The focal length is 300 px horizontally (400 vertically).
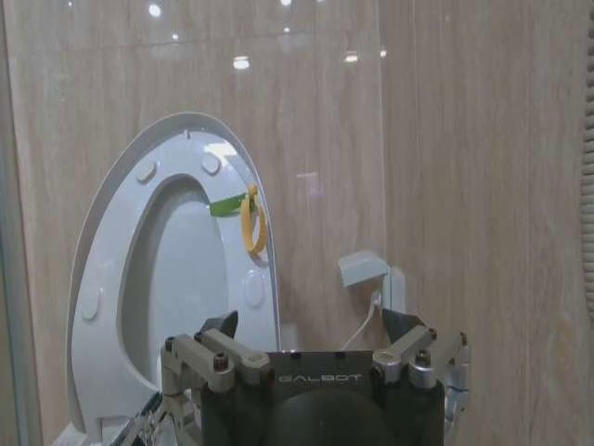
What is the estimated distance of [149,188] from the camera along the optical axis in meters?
0.608

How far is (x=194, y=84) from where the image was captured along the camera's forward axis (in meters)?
0.887

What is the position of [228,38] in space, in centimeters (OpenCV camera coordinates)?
(-21.0, -41.7, 88.2)

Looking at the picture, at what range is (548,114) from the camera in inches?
12.71

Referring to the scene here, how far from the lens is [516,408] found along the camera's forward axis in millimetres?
386

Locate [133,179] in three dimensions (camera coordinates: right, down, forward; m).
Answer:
(-0.345, -0.075, 0.619)

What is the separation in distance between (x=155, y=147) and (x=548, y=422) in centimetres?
72.3

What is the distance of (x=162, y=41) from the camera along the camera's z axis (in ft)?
2.906

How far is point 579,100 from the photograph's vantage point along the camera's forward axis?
287 mm

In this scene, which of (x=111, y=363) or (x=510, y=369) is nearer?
(x=510, y=369)

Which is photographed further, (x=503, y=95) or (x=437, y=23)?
(x=437, y=23)

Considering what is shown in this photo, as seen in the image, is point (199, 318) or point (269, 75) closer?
point (199, 318)

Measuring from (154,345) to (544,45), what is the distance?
698 millimetres

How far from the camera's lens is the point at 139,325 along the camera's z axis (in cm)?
59.1

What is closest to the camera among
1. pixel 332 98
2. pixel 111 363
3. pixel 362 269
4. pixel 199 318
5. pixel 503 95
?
pixel 503 95

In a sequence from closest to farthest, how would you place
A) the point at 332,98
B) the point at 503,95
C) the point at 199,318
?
the point at 503,95
the point at 199,318
the point at 332,98

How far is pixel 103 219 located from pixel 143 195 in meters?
0.091

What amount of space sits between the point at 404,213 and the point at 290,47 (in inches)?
19.13

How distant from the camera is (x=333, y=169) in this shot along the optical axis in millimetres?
880

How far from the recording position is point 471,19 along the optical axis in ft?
1.455

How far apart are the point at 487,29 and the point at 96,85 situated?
1.004m

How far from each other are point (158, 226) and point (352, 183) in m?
0.522

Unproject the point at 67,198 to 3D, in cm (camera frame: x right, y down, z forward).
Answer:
(-70.5, -6.8, 90.5)
